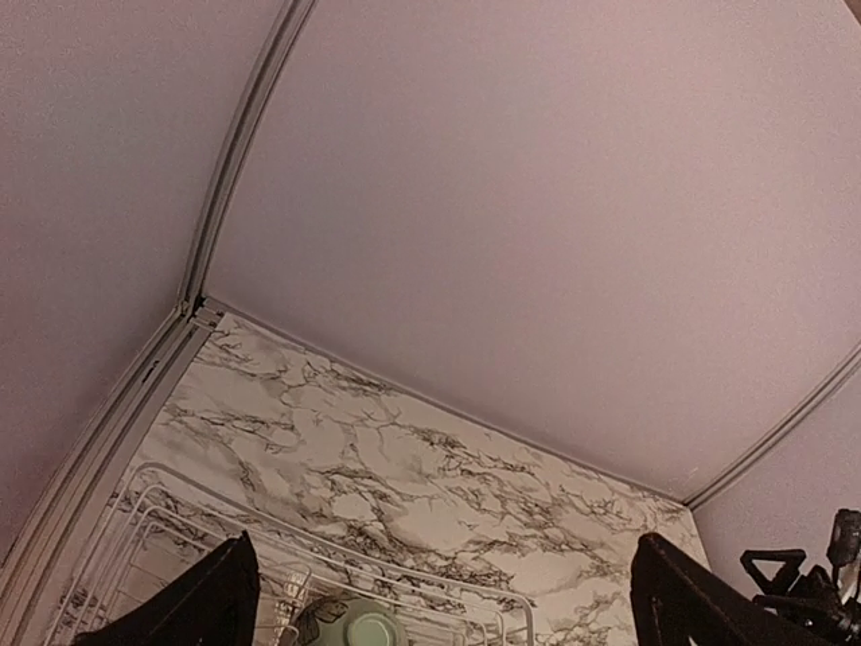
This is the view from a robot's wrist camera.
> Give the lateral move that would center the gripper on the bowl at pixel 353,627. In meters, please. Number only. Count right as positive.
-0.077
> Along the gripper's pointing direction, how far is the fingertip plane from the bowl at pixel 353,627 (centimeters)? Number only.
13.4
